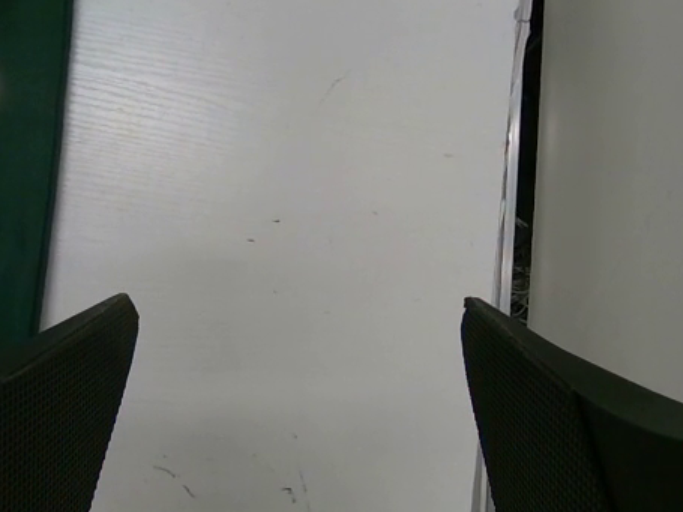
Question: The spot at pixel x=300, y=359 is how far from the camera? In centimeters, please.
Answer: 41 centimeters

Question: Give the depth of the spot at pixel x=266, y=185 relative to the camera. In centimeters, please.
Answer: 40 centimeters

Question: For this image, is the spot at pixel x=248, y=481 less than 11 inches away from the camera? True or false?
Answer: False

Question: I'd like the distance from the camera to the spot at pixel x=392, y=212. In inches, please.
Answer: 17 inches

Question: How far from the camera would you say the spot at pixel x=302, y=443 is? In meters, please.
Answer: 0.41 meters

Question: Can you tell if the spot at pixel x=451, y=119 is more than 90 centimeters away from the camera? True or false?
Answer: False

